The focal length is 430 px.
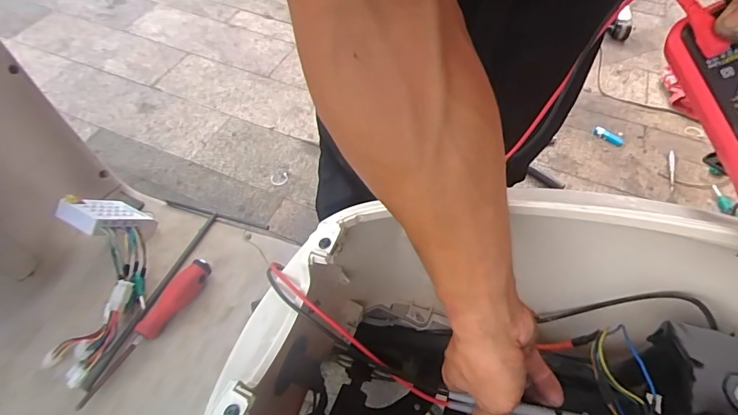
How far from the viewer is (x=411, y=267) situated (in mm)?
464

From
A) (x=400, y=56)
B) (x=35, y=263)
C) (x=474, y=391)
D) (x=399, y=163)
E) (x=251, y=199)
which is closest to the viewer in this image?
(x=400, y=56)

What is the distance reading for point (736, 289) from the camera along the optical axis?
13.32 inches

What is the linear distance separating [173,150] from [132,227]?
0.599m

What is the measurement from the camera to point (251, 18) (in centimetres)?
152.3

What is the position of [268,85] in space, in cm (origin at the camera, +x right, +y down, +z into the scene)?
(-30.6, -37.0, 131.2)

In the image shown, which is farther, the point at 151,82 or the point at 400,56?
the point at 151,82

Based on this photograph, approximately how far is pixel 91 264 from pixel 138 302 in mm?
107

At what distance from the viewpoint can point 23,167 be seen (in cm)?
53.5

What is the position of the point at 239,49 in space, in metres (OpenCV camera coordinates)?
(-0.426, -0.521, 1.419)

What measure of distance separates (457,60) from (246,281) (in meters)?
0.464

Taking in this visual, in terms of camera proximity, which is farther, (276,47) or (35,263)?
(276,47)

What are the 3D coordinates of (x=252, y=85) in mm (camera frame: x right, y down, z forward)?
(-354, -373, 1312)

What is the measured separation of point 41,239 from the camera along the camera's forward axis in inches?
22.92

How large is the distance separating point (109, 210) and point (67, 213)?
0.172 ft

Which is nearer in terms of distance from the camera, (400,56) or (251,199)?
(400,56)

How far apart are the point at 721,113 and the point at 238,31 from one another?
1498 mm

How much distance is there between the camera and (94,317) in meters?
0.575

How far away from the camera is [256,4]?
5.156 ft

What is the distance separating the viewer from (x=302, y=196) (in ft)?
3.535

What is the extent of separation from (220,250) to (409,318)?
0.296m

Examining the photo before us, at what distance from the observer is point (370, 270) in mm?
469

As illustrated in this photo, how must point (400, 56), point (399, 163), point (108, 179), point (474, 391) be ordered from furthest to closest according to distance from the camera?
point (108, 179), point (474, 391), point (399, 163), point (400, 56)
